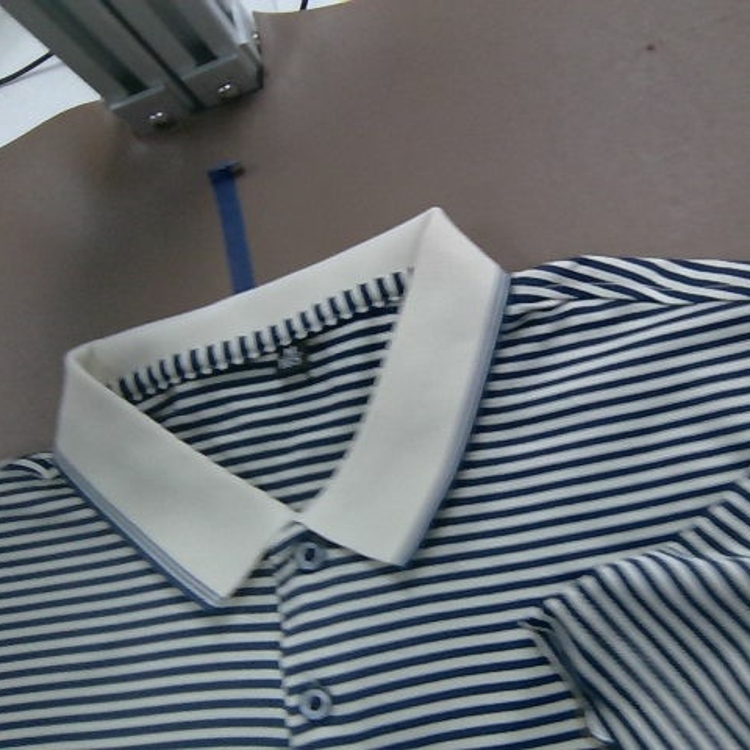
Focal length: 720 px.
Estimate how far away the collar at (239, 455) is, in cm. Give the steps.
Actual size ≈ 16.3 cm
Edge pixels: (100, 510), (490, 358)
Apparent size = √((490 − 100)² + (510 − 358)²) = 419 px
Depth = focal length × actual size / apparent size = 720 × 16.3 / 419 = 28.0 cm
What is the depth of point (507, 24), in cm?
30.8
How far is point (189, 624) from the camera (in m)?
0.269
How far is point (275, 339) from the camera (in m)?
0.289
